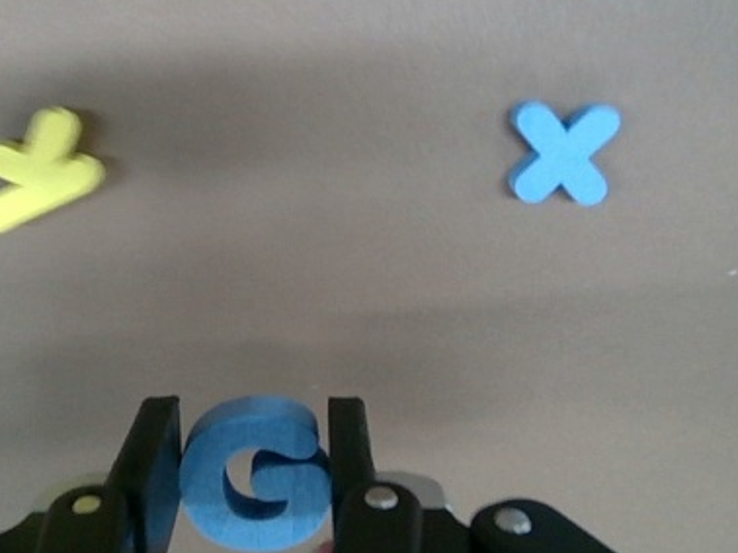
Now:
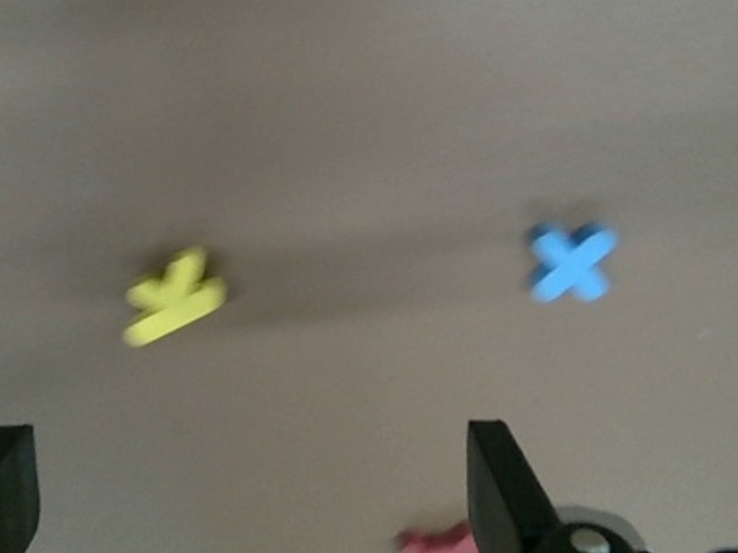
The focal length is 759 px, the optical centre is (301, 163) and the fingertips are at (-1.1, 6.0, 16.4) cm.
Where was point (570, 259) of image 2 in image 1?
[559, 146]
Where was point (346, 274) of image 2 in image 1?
[267, 153]
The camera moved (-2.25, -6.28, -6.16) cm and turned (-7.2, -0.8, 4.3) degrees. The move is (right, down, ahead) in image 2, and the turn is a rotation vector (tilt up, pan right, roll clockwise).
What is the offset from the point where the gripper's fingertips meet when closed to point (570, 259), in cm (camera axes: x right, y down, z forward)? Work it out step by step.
Same point in image 1: (559, 146)
Lens distortion: small
Without the rotation = (559, 146) rotated by (7.2, 0.8, -4.3) degrees = (569, 29)
Shift in y = 29 - 259 = -230 px
Pixels from centre = 29 - 163 = -134 px
Depth = (focal length · move down - pixels from centre · move ahead) / shift = (759 · (-6.28) - (-134) · (-6.16)) / (-230) = (-4766.52 - 825.44) / (-230) = -5591.96 / (-230) = 24.3 cm
Right of the camera = (x - centre x) · depth / focal length = (570 - 301) · 24.3 / 759 = 8.6 cm
Down from the camera = (y - centre y) · depth / focal length = (259 - 163) · 24.3 / 759 = 3.1 cm
From the fingertips = (right, down, depth) - fingertips = (8.6, 3.1, 24.3) - (-1.1, 6.0, 16.4) = (9.7, -2.9, 7.9) cm
Between the fingers? no
